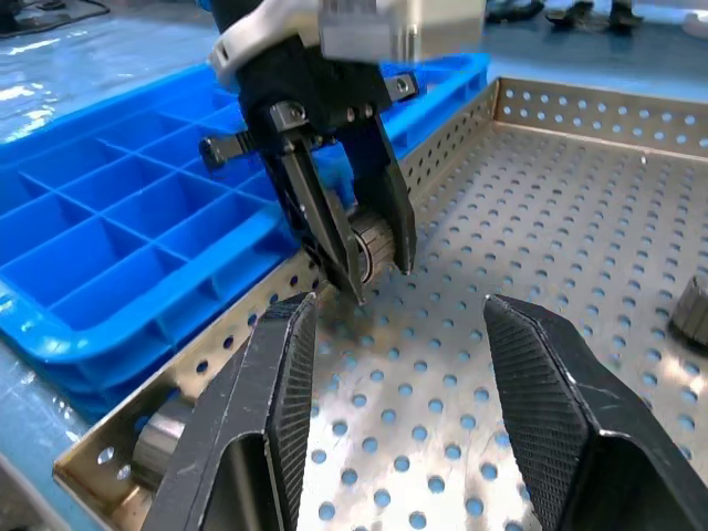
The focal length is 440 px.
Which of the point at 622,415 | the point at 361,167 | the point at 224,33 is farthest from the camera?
the point at 361,167

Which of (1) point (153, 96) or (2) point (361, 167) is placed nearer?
(2) point (361, 167)

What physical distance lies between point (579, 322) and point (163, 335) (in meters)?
0.20

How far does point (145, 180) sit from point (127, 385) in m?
0.19

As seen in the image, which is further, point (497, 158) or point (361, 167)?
point (497, 158)

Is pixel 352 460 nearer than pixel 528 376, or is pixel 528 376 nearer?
pixel 528 376

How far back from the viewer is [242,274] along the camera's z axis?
0.20 meters

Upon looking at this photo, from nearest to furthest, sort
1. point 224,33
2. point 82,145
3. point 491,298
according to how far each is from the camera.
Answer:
1. point 491,298
2. point 224,33
3. point 82,145

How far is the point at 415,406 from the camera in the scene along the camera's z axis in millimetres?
192

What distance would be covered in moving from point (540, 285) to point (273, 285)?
5.73 inches

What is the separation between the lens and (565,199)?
0.30 meters

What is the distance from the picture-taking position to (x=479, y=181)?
32.5cm

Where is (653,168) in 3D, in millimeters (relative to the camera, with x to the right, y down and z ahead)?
(231, -75, 326)

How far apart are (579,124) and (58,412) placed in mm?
415

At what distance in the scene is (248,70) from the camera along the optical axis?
0.18 meters

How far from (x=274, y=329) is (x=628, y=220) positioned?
28.3 centimetres

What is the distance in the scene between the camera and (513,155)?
354 mm

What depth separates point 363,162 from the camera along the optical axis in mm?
221

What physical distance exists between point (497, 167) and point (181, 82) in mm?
272

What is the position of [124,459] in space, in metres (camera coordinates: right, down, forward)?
(-0.084, 0.072, 0.165)

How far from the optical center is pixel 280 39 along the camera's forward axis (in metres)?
0.16

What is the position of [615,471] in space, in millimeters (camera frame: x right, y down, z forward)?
(37, 28, 60)

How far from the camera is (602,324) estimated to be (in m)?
0.22
